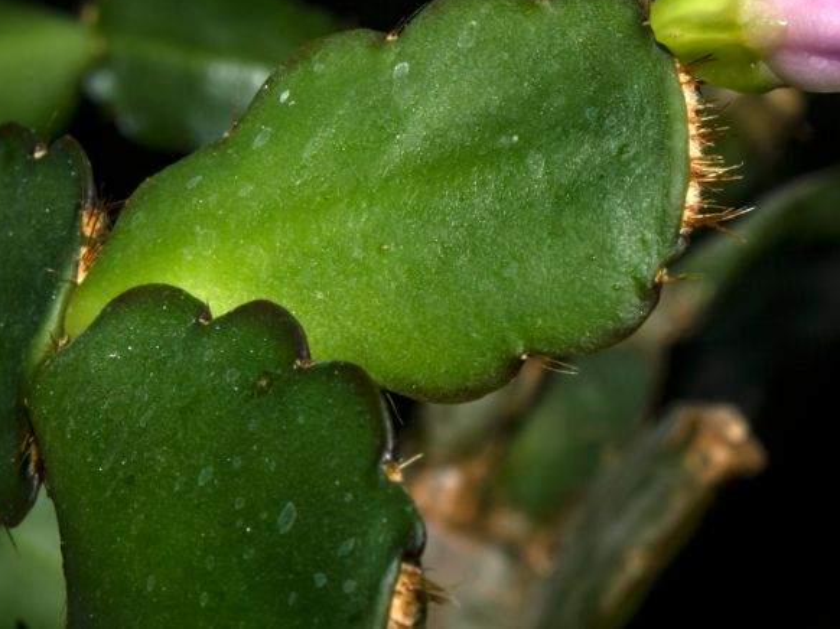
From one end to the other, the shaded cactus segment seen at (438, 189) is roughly 4 cm.
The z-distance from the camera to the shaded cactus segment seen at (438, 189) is 16 cm.
